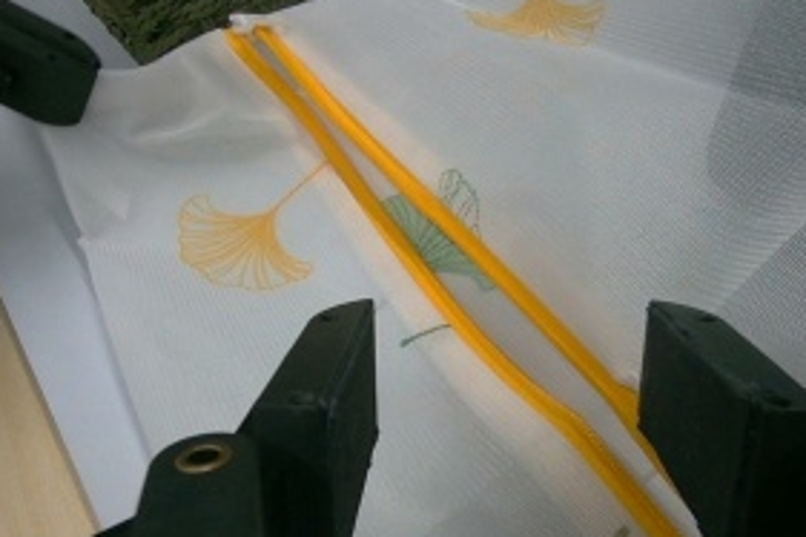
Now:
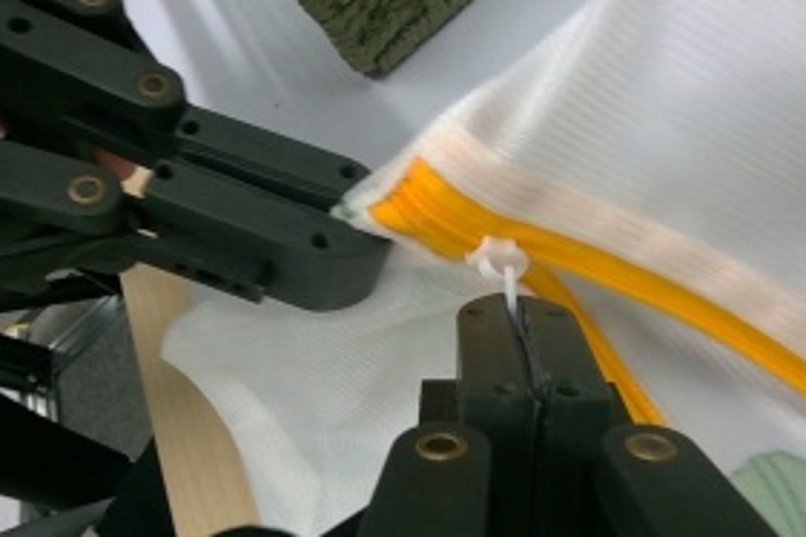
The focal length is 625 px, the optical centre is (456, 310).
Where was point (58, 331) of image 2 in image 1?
out of view
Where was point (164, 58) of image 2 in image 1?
out of view
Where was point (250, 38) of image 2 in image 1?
hidden
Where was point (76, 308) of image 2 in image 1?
out of view
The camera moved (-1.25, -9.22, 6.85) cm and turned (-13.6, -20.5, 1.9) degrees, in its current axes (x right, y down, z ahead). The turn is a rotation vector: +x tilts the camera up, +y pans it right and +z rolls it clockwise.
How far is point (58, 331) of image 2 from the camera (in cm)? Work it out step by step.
In image 1: out of view, so can't triangulate
Depth ≈ 128.2 cm
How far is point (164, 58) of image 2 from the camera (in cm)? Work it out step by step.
In image 1: out of view, so can't triangulate
Depth ≈ 27.4 cm
